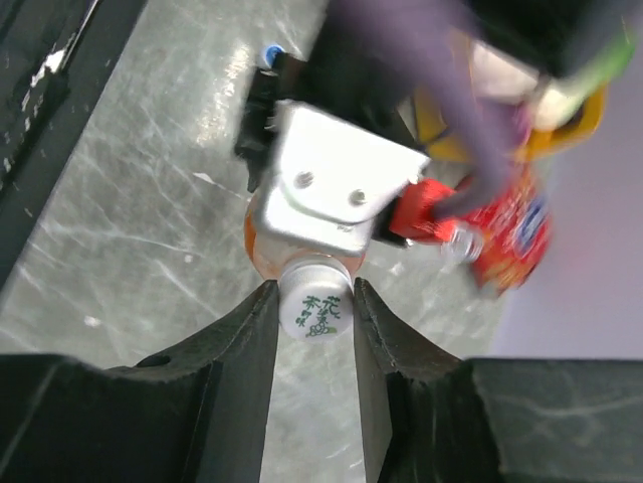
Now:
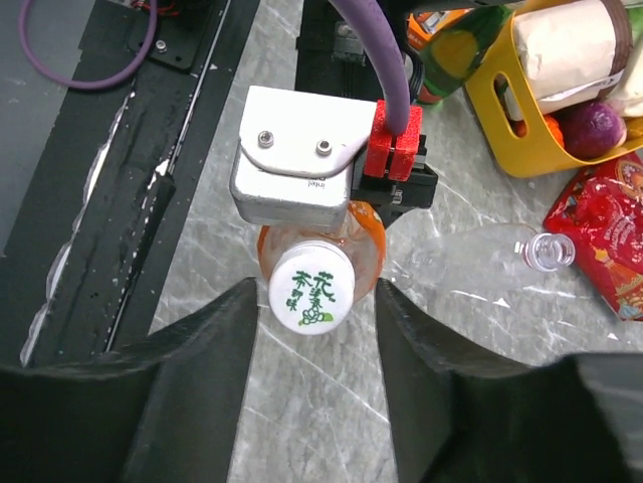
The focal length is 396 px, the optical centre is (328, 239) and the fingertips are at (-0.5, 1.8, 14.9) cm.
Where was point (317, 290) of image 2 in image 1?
[325, 310]
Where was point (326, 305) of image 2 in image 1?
[331, 321]
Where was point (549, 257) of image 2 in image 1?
[460, 250]
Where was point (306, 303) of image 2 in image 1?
[314, 320]
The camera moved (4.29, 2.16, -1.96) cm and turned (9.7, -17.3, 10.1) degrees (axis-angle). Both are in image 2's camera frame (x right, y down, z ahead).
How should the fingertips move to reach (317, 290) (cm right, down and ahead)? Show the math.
Same point in image 1: (325, 310)
Lens distortion: small
Without the rotation = (325, 310) rotated by (-9.7, 17.3, -10.1) degrees = (471, 376)
Shift in x = 471 - 317 = 154 px
Pixels from centre = 471 - 328 = 143 px
Depth = (focal length × move right - pixels from centre × move ahead) / shift = (396 × 4.29 - 143 × (-1.96)) / 154 = (1698.84 - (-280.28)) / 154 = 1979.12 / 154 = 12.9 cm
Right of the camera = (x - centre x) × depth / focal length = (317 - 328) × 12.9 / 396 = -0.4 cm
Down from the camera = (y - centre y) × depth / focal length = (290 - 239) × 12.9 / 396 = 1.7 cm
From the fingertips = (right, down, depth) - fingertips = (-0.4, 1.7, 12.9) - (-0.5, 1.8, 14.9) = (0.1, -0.1, -2.0) cm
Between the fingers? maybe
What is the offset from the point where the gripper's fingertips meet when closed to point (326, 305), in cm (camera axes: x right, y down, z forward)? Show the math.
Same point in image 1: (331, 321)
Lens distortion: small
Without the rotation = (331, 321) rotated by (-9.7, 17.3, -10.1) degrees = (481, 388)
Shift in x = 481 - 326 = 155 px
Pixels from centre = 481 - 328 = 153 px
Depth = (focal length × move right - pixels from centre × move ahead) / shift = (396 × 4.29 - 153 × (-1.96)) / 155 = (1698.84 - (-299.88)) / 155 = 1998.72 / 155 = 12.9 cm
Right of the camera = (x - centre x) × depth / focal length = (326 - 328) × 12.9 / 396 = -0.1 cm
Down from the camera = (y - centre y) × depth / focal length = (305 - 239) × 12.9 / 396 = 2.1 cm
From the fingertips = (right, down, depth) - fingertips = (-0.1, 2.1, 12.9) - (-0.5, 1.8, 14.9) = (0.4, 0.3, -2.0) cm
Between the fingers? maybe
